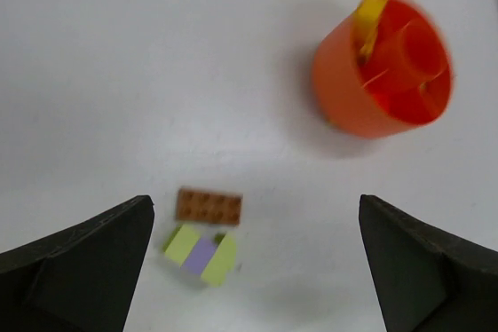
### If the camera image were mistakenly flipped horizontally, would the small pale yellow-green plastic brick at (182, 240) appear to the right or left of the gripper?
right

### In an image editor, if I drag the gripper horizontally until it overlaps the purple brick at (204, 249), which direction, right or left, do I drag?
left

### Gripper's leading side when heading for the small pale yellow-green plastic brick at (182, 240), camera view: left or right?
left

